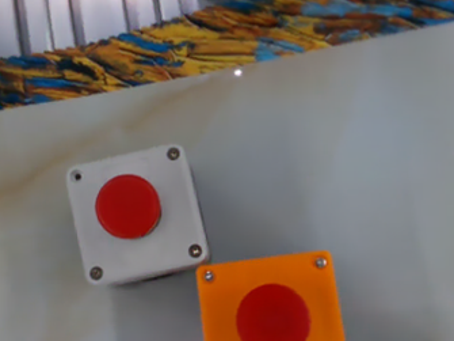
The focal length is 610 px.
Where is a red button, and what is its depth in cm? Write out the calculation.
Location: (129, 203)
Endpoints: (105, 184), (151, 230)
Span in the image = sqrt((151 - 105)^2 + (230 - 184)^2) = 65 px
Physical span: about 3.5 cm
Distance = focal length * physical span / span in the image = 610 * 3.5 / 65 = 32.8 cm
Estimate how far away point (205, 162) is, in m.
0.427
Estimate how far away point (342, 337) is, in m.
0.343
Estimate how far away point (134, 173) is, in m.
0.357
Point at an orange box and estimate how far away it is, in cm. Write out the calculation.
Location: (270, 310)
Endpoints: (203, 331), (340, 314)
Span in the image = sqrt((340 - 203)^2 + (331 - 314)^2) = 138 px
Physical span: about 7.8 cm
Distance = focal length * physical span / span in the image = 610 * 7.8 / 138 = 34.5 cm
